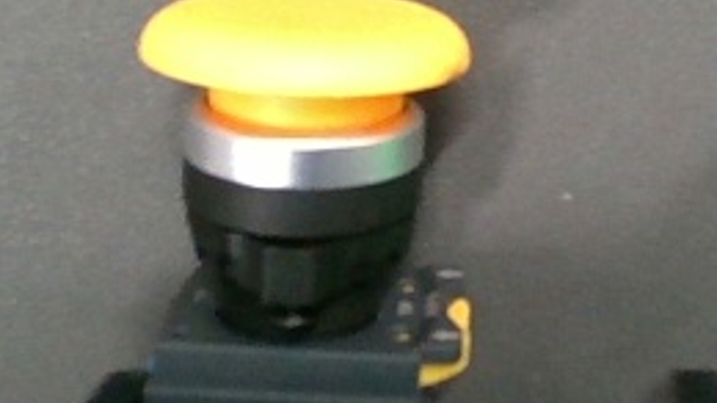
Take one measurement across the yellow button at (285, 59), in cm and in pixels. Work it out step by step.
Real size ≈ 3.9 cm
Opposite edges: (142, 59), (470, 59)
Apparent size = 470 − 142 = 328 px
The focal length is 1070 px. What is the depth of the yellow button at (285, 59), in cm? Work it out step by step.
Distance from the camera = focal length × real size ÷ apparent size = 1070 × 3.9 ÷ 328 = 12.7 cm
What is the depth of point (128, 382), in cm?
14.9
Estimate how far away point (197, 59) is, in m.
0.120
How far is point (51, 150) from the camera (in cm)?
15.2
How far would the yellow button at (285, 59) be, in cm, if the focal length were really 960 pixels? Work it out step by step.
Distance from the camera = focal length × real size ÷ apparent size = 960 × 3.9 ÷ 328 = 11.4 cm
